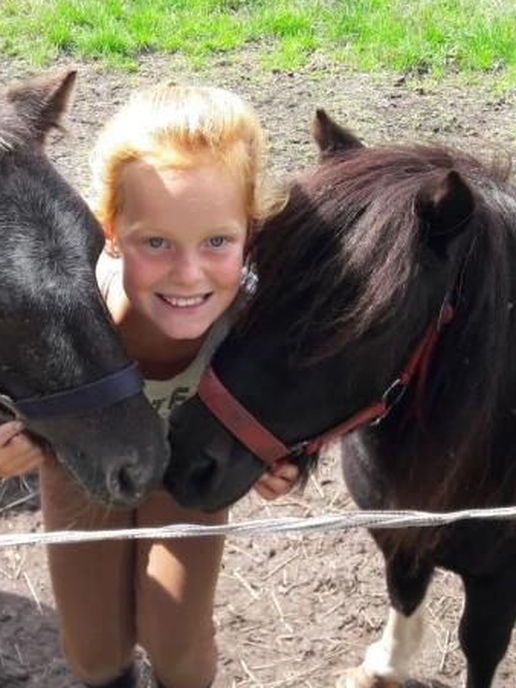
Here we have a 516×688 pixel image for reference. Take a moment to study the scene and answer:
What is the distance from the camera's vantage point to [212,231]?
5.89 feet

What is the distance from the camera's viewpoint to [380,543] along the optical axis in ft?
8.47

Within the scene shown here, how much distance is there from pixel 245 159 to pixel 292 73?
226 inches

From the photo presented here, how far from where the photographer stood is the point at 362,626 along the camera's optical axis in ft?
10.4

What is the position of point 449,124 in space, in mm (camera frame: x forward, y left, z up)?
(6583, -1344, 1551)

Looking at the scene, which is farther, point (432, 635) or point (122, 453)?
point (432, 635)

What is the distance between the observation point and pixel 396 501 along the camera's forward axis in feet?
7.22

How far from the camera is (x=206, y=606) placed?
2.26 m

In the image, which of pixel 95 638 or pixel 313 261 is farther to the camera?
pixel 95 638

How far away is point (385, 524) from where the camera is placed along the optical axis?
1.74 metres

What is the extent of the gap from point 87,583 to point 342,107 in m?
5.10

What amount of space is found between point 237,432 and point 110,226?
53 cm

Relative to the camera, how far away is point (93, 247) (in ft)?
5.88

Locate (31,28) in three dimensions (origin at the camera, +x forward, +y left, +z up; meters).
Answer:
(7.65, 1.91, 2.66)

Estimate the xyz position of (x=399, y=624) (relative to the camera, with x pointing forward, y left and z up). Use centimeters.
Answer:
(277, -42, -83)

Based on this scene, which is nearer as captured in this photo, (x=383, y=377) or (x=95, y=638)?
(x=383, y=377)

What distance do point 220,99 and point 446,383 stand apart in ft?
2.52

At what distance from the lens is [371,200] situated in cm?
179

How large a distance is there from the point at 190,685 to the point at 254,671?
0.65 meters

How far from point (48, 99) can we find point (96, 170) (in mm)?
216

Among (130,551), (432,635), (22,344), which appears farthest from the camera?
(432,635)

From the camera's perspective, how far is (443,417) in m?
2.04

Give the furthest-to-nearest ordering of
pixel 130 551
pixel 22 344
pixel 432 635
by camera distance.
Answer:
1. pixel 432 635
2. pixel 130 551
3. pixel 22 344
